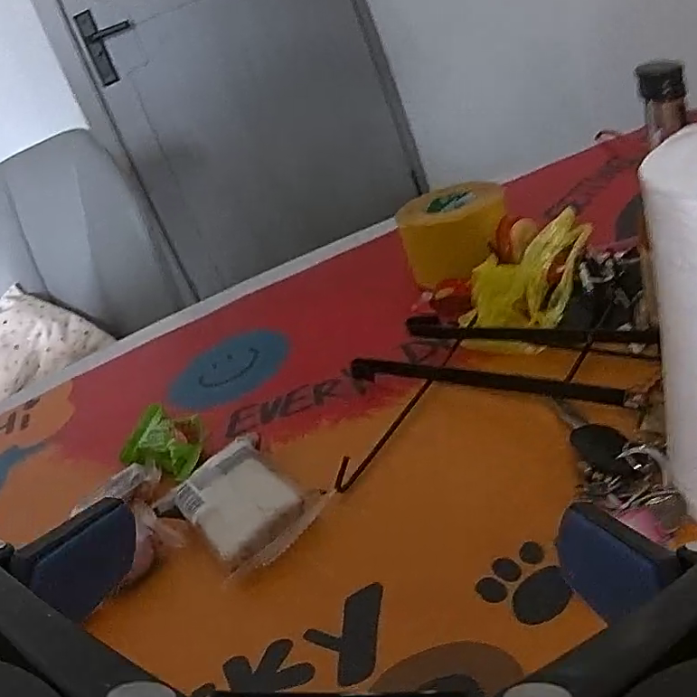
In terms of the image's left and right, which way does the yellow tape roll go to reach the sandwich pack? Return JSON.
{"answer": "left"}

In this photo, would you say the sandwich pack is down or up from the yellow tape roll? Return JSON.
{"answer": "down"}

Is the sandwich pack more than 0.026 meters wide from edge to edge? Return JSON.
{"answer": true}

